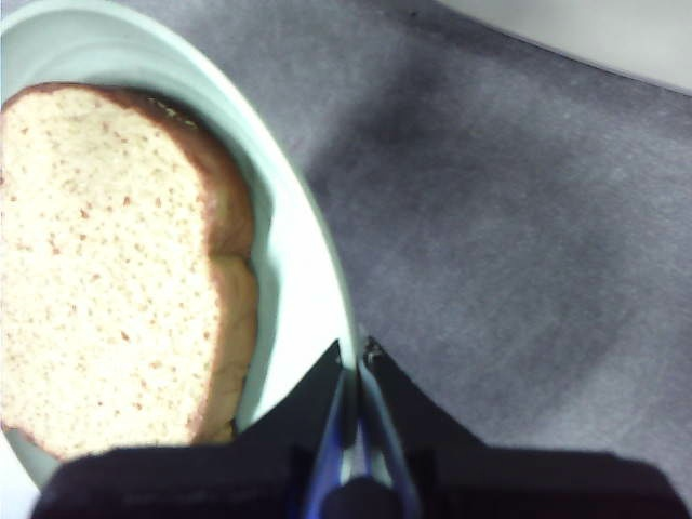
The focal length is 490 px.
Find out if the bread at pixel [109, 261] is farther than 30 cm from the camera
no
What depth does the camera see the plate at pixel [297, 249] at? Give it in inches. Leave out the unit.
5.5
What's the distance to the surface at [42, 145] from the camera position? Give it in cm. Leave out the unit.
16.0
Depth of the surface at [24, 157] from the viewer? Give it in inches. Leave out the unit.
6.5
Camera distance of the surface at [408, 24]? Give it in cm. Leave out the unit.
29.7
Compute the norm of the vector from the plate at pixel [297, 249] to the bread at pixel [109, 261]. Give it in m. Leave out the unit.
0.065
